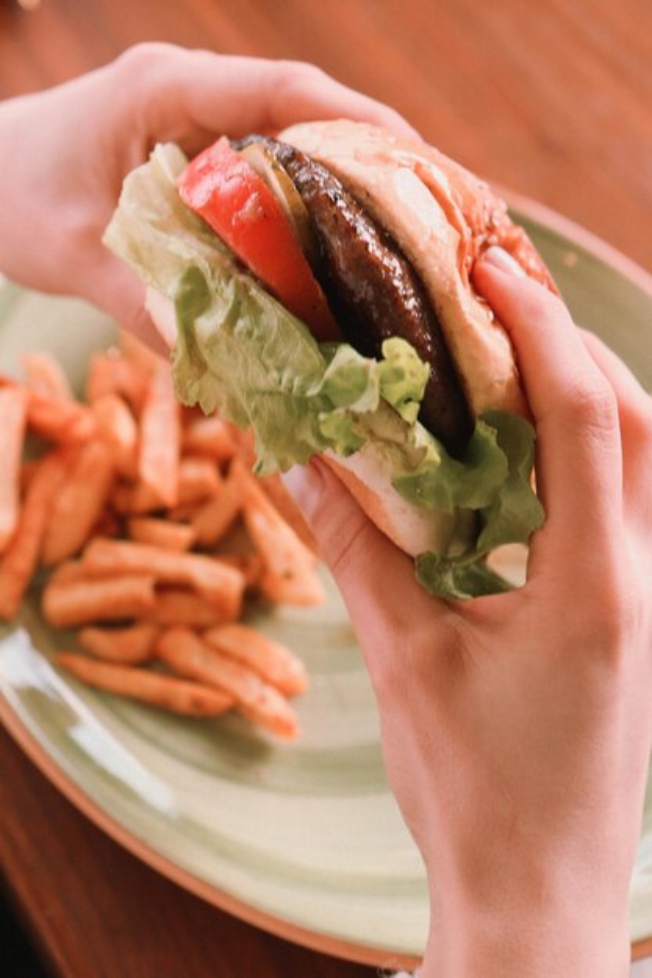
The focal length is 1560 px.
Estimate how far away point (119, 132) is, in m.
0.40
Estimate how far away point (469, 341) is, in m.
0.31
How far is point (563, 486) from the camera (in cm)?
29.3
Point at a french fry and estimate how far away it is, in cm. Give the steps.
Location: (147, 686)
Edge pixels: (55, 660), (229, 708)
Size in the image = sqrt((229 - 55)**2 + (708 - 660)**2) = 180 px
Actual size ~ 4.4 cm
Distance = focal length * actual size / size in the image = 1560 * 4.4 / 180 = 38.1 cm
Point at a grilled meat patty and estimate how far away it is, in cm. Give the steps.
Location: (376, 289)
Edge pixels: (275, 139), (466, 439)
Size in the image = sqrt((466 - 275)**2 + (439 - 139)**2) = 356 px
Actual size ~ 7.1 cm
Distance = focal length * actual size / size in the image = 1560 * 7.1 / 356 = 31.1 cm
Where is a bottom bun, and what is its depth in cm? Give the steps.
Location: (365, 478)
Edge pixels: (146, 303), (458, 550)
Size in the image = sqrt((458 - 146)**2 + (550 - 303)**2) = 398 px
Actual size ~ 8.4 cm
Distance = focal length * actual size / size in the image = 1560 * 8.4 / 398 = 32.9 cm
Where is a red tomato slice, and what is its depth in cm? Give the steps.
Location: (255, 230)
Edge pixels: (199, 155), (335, 338)
Size in the image = sqrt((335 - 199)**2 + (338 - 155)**2) = 228 px
Actual size ~ 4.6 cm
Distance = focal length * actual size / size in the image = 1560 * 4.6 / 228 = 31.5 cm
